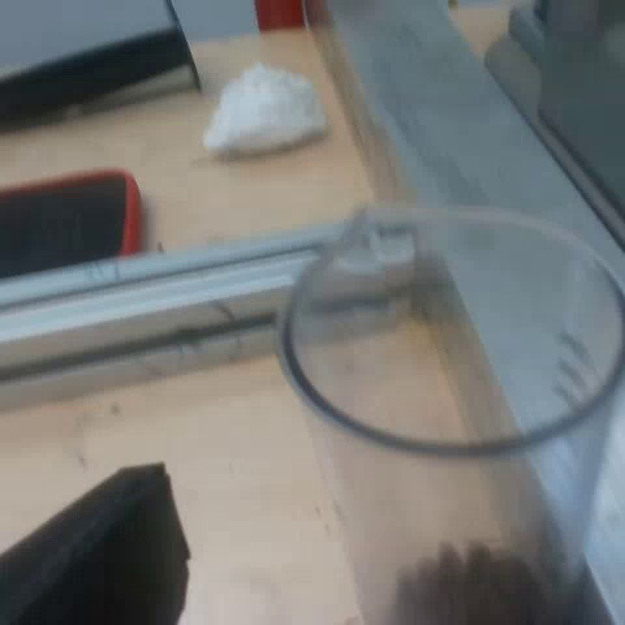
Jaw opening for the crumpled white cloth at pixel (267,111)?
5 cm

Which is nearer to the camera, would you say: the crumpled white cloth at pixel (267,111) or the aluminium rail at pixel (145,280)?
the aluminium rail

